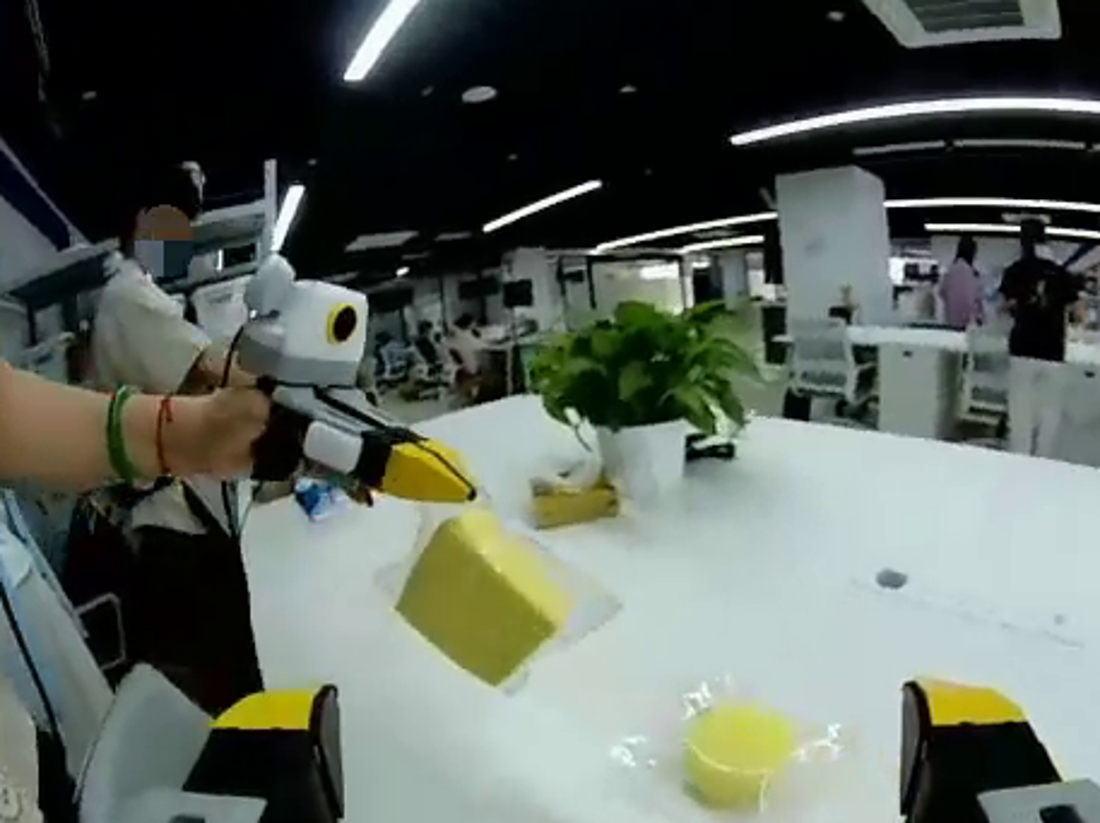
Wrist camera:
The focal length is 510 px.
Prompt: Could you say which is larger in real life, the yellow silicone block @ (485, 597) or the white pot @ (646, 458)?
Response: white pot

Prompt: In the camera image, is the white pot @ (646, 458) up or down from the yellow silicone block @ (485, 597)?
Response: up

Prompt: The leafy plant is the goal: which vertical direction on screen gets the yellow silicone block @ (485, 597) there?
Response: up

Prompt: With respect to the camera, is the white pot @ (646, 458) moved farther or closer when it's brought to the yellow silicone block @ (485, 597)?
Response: closer

